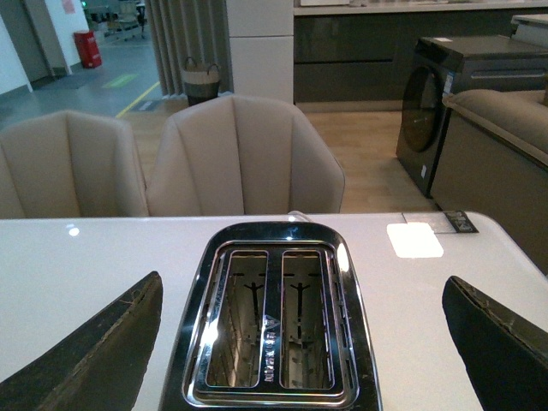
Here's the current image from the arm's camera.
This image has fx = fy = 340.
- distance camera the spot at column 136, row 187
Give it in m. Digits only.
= 0.779
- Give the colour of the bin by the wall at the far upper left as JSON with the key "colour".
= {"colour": "red"}
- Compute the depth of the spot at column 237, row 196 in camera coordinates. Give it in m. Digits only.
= 0.923
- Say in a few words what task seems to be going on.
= Possibly putting bread in a toaster
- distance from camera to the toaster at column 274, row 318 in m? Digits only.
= 0.278
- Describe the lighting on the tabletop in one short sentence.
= The tabletop is brightly lit, with a few small glare spots.
